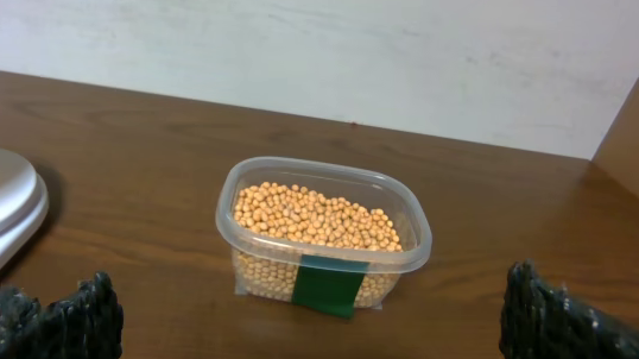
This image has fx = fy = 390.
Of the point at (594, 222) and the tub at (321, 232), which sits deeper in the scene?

point at (594, 222)

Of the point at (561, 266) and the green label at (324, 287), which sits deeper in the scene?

point at (561, 266)

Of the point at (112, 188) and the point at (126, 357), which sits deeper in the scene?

point at (112, 188)

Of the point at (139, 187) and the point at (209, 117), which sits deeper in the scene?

point at (209, 117)

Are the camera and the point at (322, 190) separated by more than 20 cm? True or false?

True.

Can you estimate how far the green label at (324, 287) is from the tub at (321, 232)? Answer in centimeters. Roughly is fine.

4

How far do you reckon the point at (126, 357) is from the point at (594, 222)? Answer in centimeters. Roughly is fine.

53

